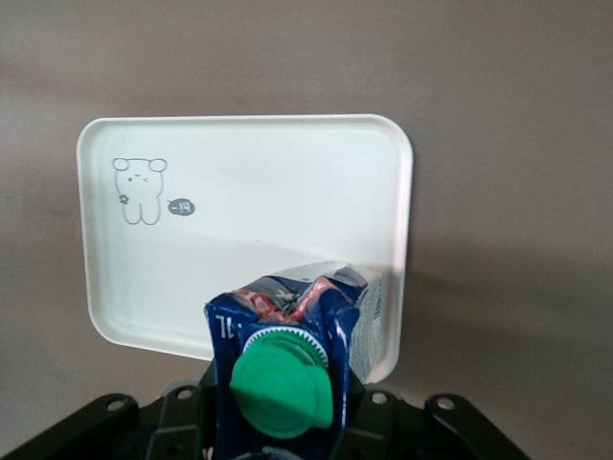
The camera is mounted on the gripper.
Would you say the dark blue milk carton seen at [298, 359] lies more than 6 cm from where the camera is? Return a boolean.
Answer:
true
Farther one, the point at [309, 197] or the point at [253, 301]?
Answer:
the point at [309, 197]
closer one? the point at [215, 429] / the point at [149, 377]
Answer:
the point at [215, 429]
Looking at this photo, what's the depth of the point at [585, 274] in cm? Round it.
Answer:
26 cm
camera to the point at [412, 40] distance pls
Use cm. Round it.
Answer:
27 cm
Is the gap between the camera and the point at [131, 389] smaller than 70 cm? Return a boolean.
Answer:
true
